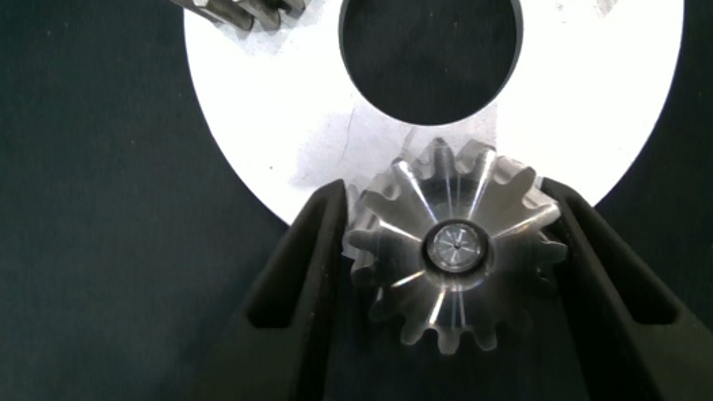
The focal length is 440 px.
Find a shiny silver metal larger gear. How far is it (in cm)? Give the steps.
Position in the image: (458, 252)
Edges: (404, 343), (498, 156)
Size in the image = sqrt((498 - 404)**2 + (343 - 156)**2) = 209 px
True size ~ 4.9 cm
Depth = focal length * true size / size in the image = 440 * 4.9 / 209 = 10.3 cm
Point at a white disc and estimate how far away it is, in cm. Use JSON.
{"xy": [302, 133], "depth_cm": 12.5}
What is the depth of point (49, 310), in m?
0.145
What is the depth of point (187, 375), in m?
0.148
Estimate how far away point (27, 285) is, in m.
0.143
